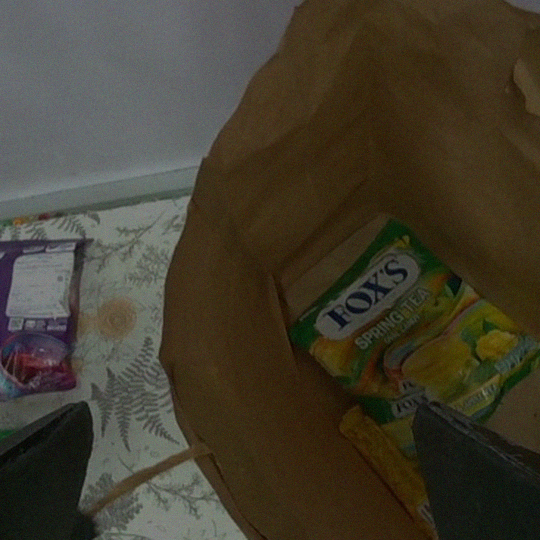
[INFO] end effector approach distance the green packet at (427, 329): 0.21 metres
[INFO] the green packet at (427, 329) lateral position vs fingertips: 0.13 metres right
